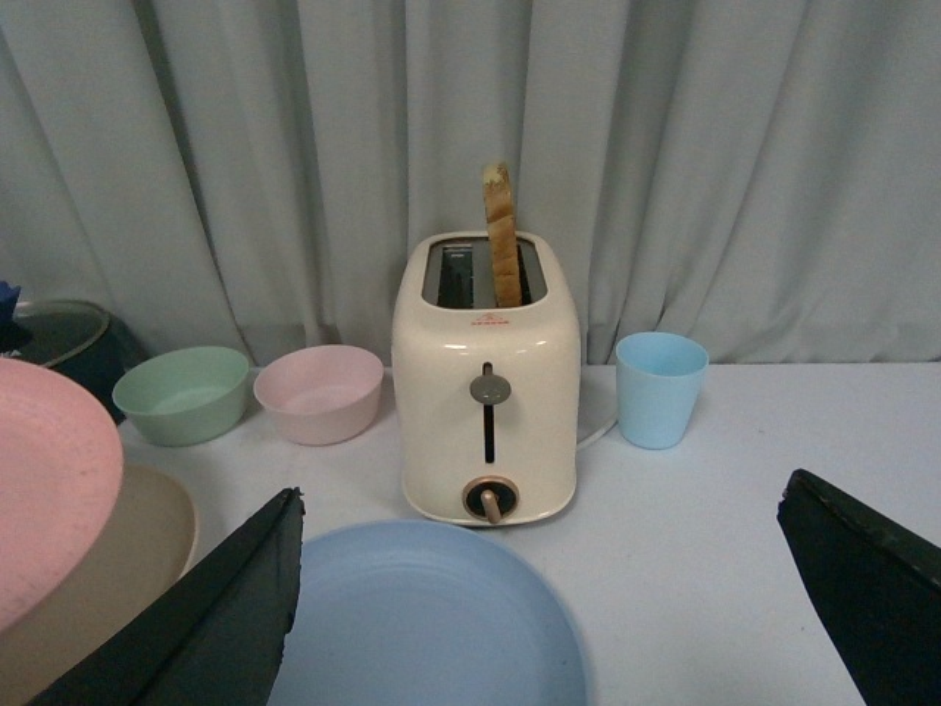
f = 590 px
Question: Which way is the pink plate located at (61,441) from the fingertips, left or right, and how far?
(1) left 0.246 m (2) right 0.246 m
Answer: (1) left 0.246 m

Question: In the image seen by the wrist camera, must the arm shift upward or downward to aim at the light blue plate located at (419,611)?
(1) up (2) down
Answer: (2) down

Question: how far sideways is the light blue plate located at (419,611) from the tool tip
(1) left 0.042 m (2) right 0.042 m
Answer: (1) left 0.042 m

Question: How much more forward travel do the fingers need to be level with the light blue plate located at (419,611)?
(1) 0.168 m (2) 0.625 m (3) 0.324 m (4) 0.087 m
Answer: (1) 0.168 m

Question: How far must I push the gripper forward so the fingertips line up with the pink plate located at (61,441)?
(1) 0.330 m (2) 0.191 m (3) 0.571 m (4) 0.988 m
Answer: (2) 0.191 m

